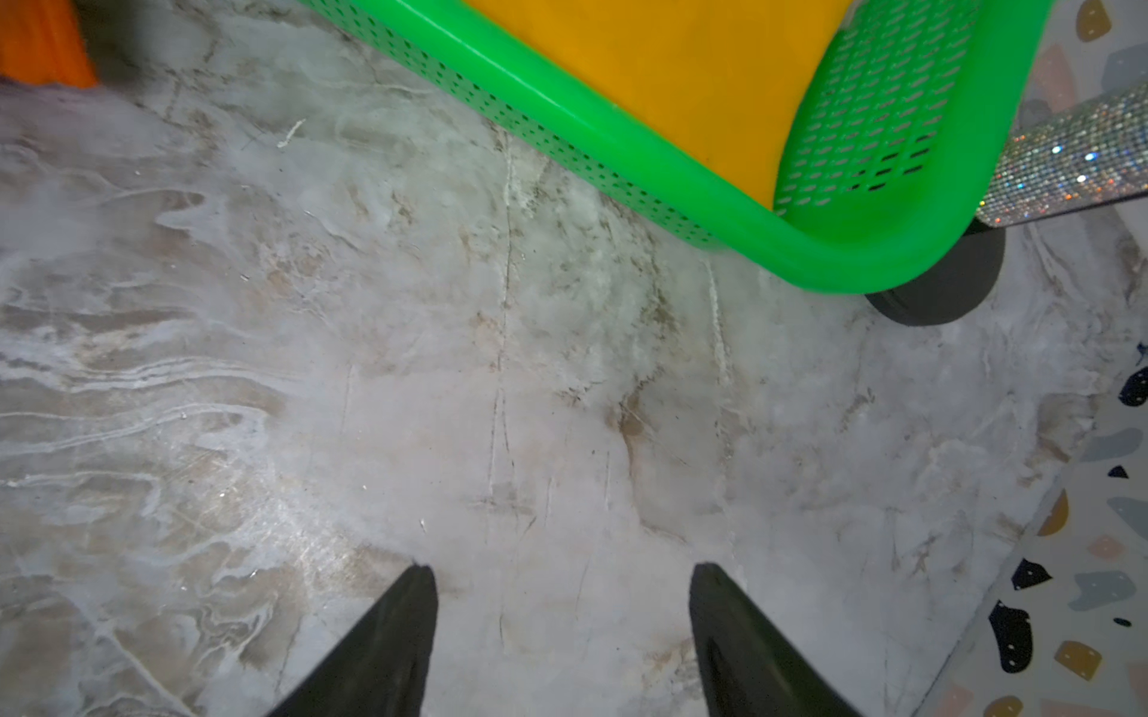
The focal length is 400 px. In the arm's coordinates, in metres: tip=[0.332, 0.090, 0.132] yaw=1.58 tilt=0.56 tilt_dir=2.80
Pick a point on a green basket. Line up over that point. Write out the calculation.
Green basket: at (898, 132)
Spot straight below the gripper: (520, 473)
Gap right in the picture ≈ 0.157 m
Gap up in the picture ≈ 0.149 m
Picture right, in the arm's axes = (cos(yaw), sin(yaw)) = (cos(1.58), sin(1.58)) = (-0.009, 1.000)
Picture up, in the arm's axes = (-sin(yaw), cos(yaw)) = (-1.000, -0.009)
Move = gap right × picture right + gap up × picture up = 0.157 × (-0.009, 1.000) + 0.149 × (-1.000, -0.009) = (-0.150, 0.156) m
Target = tip + move = (0.332, 0.090) + (-0.150, 0.156) = (0.182, 0.246) m
Length of the move = √((-0.150)² + 0.156²) = 0.216 m
Lined up already (within 0.02 m)? 0.216 ≥ 0.02, so no
